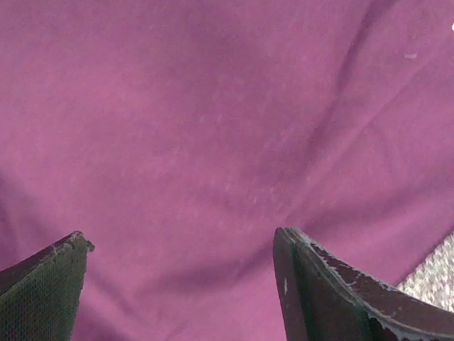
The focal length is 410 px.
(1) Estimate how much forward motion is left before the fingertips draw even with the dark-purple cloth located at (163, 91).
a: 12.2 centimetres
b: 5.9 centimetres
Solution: a
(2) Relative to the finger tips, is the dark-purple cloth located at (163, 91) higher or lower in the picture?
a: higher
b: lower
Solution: a
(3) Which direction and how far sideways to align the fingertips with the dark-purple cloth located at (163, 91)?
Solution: 1.9 centimetres left
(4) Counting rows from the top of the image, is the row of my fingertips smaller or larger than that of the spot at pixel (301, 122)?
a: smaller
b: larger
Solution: b
